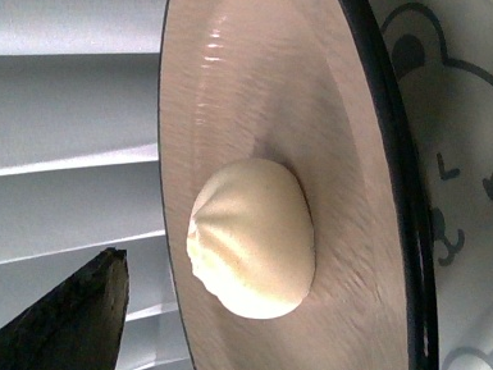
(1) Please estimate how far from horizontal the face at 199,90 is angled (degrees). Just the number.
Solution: 27
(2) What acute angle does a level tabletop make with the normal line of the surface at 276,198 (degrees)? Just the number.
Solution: 2
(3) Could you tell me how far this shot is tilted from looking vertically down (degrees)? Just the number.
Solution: 70
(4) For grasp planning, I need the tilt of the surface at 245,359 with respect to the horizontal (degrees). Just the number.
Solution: 28
